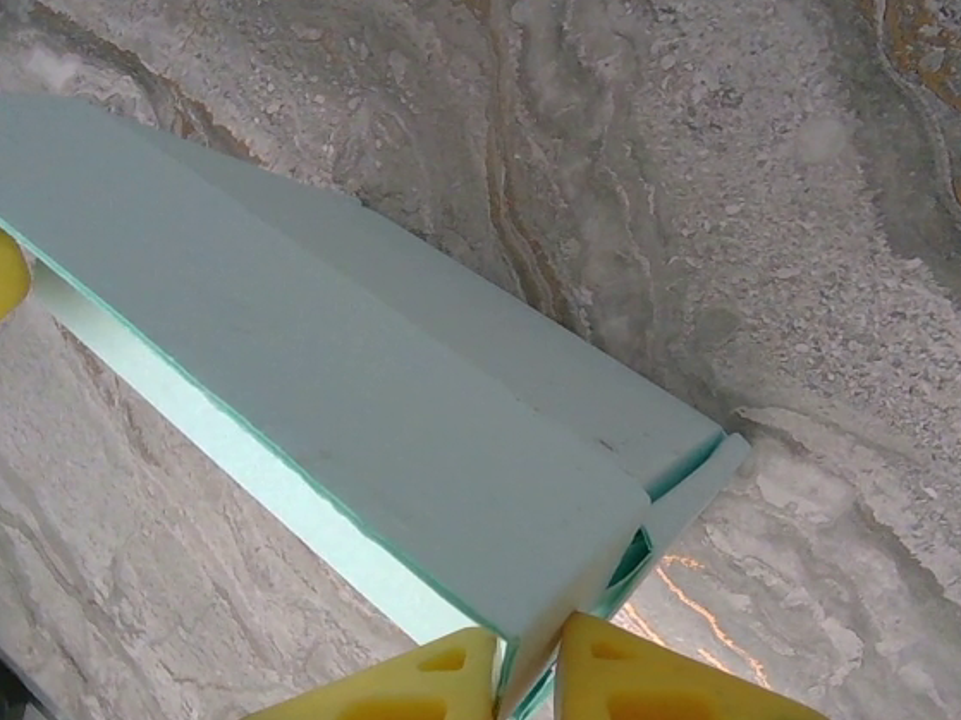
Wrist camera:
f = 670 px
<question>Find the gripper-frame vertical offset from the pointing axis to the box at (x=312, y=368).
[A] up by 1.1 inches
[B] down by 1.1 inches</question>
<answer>A</answer>
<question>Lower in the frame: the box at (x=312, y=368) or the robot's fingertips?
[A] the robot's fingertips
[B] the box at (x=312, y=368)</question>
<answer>A</answer>
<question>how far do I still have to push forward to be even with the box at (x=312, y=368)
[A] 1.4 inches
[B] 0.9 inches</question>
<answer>A</answer>
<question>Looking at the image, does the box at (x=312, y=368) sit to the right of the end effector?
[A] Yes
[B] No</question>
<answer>B</answer>
